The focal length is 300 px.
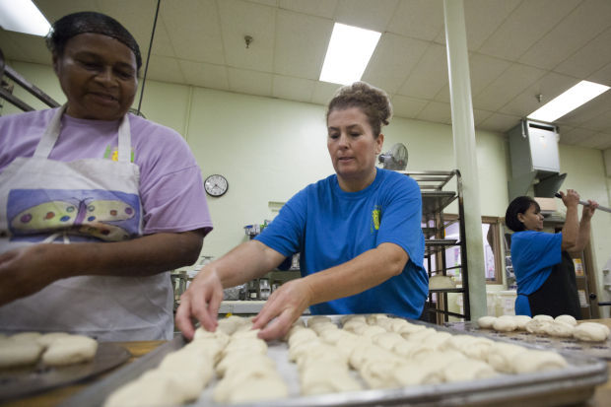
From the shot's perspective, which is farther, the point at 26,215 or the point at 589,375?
the point at 26,215

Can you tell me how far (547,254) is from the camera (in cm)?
197

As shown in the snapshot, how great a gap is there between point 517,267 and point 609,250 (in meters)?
4.57

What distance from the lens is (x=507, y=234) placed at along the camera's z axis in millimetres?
4633

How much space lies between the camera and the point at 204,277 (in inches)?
32.4

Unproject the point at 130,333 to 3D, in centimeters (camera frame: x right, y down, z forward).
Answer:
(-47, 35, 82)

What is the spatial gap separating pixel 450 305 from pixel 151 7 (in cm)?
493

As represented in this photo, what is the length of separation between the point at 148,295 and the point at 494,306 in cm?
466

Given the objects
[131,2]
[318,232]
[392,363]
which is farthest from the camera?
[131,2]

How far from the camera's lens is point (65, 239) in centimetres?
79

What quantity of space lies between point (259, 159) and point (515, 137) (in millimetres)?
3933

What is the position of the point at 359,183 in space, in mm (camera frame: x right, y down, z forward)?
(210, -77, 1190)

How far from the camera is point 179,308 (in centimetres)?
75

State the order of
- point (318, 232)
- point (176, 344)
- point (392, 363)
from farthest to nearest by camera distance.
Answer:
point (318, 232), point (176, 344), point (392, 363)

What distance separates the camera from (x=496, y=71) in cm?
356

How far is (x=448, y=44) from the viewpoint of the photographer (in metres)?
2.64

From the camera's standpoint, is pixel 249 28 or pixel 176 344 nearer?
pixel 176 344

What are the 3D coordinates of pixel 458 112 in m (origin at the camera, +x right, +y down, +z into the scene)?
(1.26, -0.74, 2.50)

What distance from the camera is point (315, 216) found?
3.92 feet

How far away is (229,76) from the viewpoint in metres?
3.81

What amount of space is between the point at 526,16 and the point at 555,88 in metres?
1.48

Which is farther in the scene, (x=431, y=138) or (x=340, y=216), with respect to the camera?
(x=431, y=138)

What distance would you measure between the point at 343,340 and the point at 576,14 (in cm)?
387
